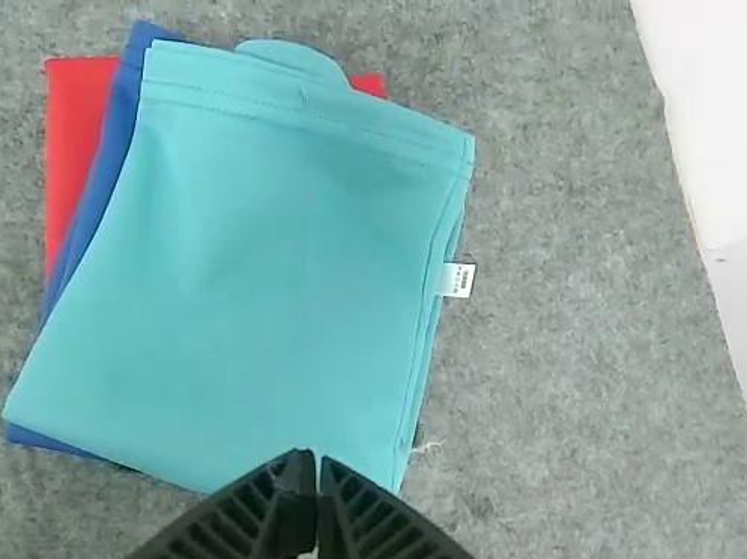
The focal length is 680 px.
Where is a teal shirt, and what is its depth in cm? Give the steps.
Location: (242, 257)
Endpoints: (190, 489), (314, 50)
Size in pixels = sqrt((314 - 190)^2 + (489 - 50)^2) = 456 px
Physical size: about 17.1 cm
Depth = focal length * physical size / size in pixels = 680 * 17.1 / 456 = 25.5 cm
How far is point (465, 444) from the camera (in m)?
0.36
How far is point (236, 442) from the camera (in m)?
0.24
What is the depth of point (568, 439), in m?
0.39
